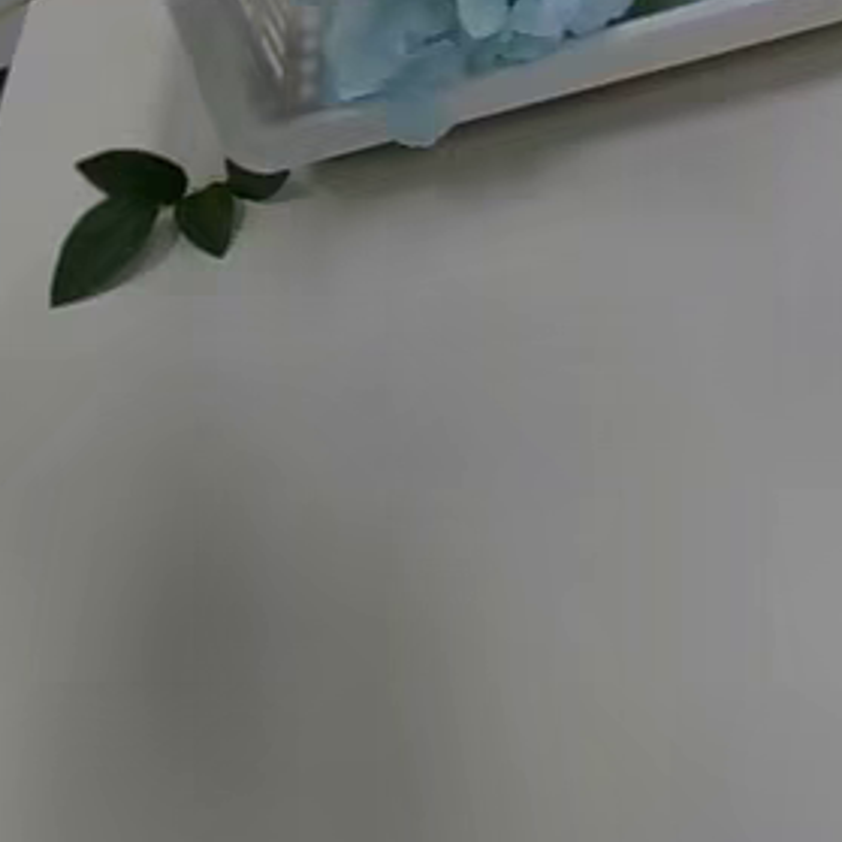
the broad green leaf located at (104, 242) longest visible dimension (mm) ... 72
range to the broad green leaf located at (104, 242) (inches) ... 24
